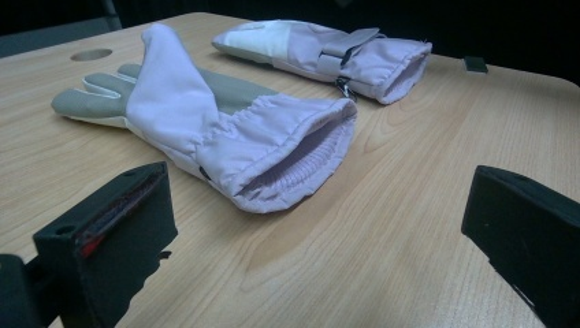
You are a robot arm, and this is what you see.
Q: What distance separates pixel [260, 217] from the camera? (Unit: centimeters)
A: about 17 cm
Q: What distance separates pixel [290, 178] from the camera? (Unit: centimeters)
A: about 17 cm
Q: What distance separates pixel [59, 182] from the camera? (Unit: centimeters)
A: about 19 cm
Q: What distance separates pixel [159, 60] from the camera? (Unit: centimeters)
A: about 22 cm
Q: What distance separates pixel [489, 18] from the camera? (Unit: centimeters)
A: about 35 cm
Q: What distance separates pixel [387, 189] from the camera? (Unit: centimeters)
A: about 18 cm
